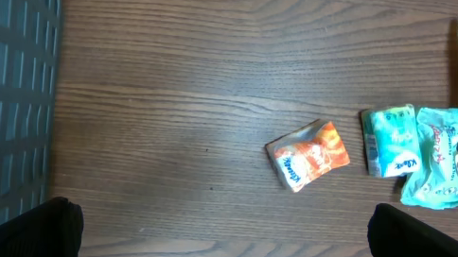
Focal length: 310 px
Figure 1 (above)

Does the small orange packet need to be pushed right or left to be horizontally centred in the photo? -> Left
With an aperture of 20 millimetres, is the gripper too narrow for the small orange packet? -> Yes
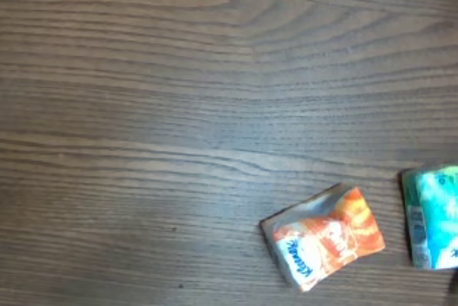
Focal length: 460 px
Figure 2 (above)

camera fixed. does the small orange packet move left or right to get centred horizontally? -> Left
